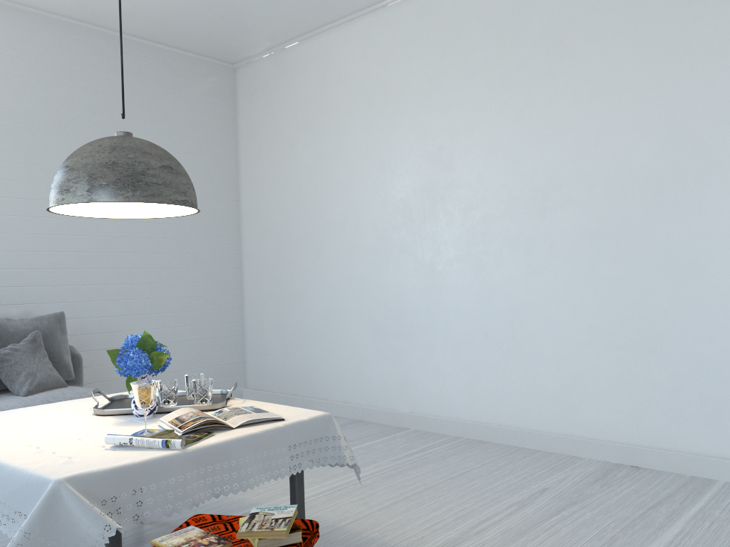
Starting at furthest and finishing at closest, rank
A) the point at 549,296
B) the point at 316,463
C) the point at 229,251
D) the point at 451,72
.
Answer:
the point at 229,251, the point at 451,72, the point at 549,296, the point at 316,463

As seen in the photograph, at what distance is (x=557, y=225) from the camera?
4.47 metres

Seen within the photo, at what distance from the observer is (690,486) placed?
3.71 metres

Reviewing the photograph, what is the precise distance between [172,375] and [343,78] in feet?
10.9

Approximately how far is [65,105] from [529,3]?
3992 mm

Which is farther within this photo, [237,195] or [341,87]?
[237,195]

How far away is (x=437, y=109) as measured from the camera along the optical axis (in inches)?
202

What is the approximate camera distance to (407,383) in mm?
5418

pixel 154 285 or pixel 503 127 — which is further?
pixel 154 285

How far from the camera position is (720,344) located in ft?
12.5

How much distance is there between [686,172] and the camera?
3.90 m

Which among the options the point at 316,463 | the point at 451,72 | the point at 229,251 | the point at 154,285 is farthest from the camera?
the point at 229,251

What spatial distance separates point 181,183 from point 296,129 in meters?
3.90

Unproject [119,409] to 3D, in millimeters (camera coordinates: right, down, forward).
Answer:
(-1067, 540, 2747)

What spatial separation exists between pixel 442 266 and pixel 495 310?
1.98ft

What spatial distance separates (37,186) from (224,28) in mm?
2214

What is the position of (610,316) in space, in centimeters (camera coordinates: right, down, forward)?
(165, 21, 424)

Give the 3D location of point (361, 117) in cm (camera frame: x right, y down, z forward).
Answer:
(-4, -151, 570)

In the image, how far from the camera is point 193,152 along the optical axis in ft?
21.5

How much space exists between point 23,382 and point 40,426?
7.26 feet

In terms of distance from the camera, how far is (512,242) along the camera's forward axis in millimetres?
4718

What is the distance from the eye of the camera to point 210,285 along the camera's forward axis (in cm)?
666

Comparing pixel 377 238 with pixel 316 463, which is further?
pixel 377 238
